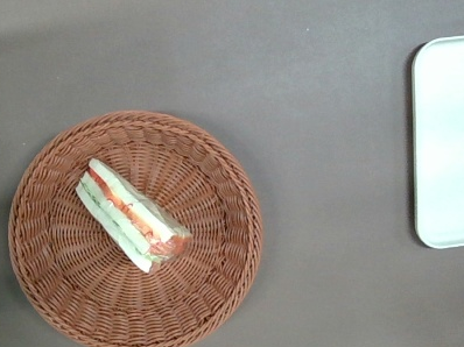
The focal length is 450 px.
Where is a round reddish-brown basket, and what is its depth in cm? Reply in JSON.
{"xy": [146, 309], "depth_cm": 57.8}
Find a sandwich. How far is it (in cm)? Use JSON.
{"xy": [132, 214], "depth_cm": 46.9}
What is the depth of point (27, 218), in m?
0.52
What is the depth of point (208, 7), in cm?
53.4
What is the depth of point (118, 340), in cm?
55.3
